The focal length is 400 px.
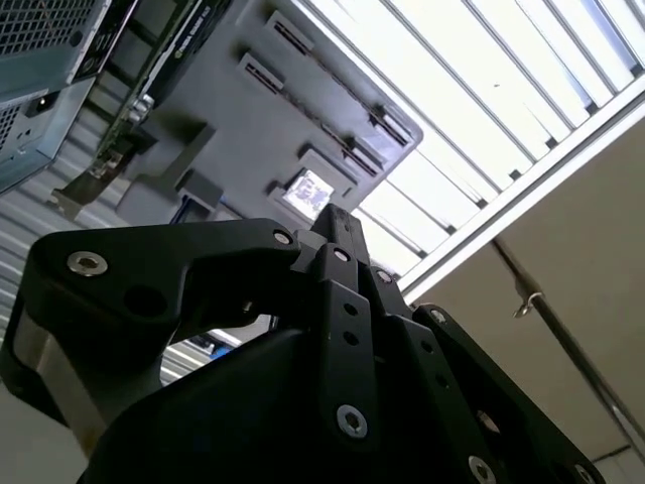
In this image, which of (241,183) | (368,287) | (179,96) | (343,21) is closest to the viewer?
(368,287)

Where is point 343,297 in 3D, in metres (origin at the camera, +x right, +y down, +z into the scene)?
(0.005, 0.013, 0.095)

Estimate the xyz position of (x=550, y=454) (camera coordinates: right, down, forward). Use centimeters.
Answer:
(4.5, 4.2, 7.7)

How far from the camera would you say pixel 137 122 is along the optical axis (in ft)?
0.918

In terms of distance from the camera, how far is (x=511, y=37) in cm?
31.3

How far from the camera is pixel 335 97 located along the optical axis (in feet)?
1.074

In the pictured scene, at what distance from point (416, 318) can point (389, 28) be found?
0.271 m

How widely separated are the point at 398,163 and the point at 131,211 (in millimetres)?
228

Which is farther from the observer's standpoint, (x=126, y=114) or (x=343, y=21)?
(x=343, y=21)

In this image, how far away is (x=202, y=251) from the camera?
0.091 m

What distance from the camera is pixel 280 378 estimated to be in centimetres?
7.3

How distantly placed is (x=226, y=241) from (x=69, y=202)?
0.203 m

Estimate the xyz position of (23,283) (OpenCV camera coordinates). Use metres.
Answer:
(-0.053, 0.008, 0.070)

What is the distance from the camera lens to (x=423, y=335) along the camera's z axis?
3.72 inches

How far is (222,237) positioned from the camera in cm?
10.0

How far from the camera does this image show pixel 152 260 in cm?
8.1

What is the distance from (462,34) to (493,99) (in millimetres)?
61

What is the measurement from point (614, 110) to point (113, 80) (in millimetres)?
428

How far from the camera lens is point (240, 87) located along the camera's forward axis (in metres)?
0.323

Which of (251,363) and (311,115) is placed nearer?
(251,363)

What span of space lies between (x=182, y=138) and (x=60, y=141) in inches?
4.26

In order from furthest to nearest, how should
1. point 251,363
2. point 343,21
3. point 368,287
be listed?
point 343,21 > point 368,287 > point 251,363

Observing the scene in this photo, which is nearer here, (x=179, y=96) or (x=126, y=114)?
(x=126, y=114)
